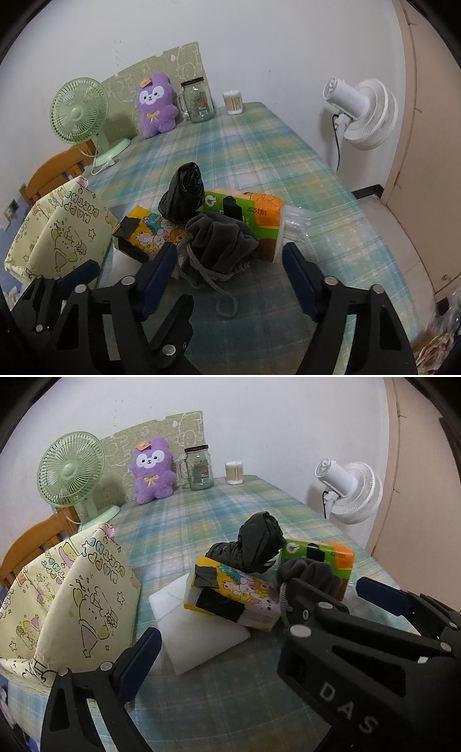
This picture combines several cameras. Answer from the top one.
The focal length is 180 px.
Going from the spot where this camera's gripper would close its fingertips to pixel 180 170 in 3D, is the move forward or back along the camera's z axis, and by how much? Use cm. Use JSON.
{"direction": "forward", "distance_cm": 2.7}

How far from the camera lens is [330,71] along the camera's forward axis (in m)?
0.492

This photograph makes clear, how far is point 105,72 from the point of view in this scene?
41.8 cm

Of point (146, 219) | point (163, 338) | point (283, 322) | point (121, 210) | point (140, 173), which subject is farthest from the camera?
point (140, 173)

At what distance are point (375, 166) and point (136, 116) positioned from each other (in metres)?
1.328

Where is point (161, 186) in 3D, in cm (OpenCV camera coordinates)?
(-11.6, -2.2, 28.9)

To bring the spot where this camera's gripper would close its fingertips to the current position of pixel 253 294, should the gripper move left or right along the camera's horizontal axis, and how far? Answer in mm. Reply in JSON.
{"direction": "right", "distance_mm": 19}

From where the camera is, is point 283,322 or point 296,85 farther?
point 296,85

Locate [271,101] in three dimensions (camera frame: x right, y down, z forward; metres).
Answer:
(0.160, -0.368, 0.589)

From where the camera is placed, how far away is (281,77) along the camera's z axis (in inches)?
20.70

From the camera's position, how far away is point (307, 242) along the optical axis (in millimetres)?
158

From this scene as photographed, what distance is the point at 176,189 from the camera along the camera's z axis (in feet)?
0.487

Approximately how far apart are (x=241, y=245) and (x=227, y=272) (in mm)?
26

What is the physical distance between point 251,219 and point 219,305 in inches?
3.12

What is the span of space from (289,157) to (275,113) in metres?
0.449

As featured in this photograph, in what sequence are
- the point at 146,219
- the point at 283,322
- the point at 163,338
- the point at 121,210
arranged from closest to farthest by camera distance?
the point at 163,338, the point at 283,322, the point at 146,219, the point at 121,210

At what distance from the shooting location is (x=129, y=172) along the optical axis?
36.5 cm

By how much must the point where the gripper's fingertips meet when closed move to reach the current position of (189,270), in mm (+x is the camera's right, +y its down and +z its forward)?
(-34, 22, 6)

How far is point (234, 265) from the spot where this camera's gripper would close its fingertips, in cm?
1.7

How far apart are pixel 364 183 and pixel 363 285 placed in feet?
3.730

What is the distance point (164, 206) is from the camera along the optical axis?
0.182 meters

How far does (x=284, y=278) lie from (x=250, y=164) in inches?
7.21

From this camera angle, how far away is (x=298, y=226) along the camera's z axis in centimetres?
17.4

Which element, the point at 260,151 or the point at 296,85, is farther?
the point at 296,85

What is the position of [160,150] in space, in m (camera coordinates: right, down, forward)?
(-0.171, -0.120, 0.412)

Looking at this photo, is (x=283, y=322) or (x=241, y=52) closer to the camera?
(x=283, y=322)

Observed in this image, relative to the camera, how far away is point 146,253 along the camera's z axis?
5.30 inches
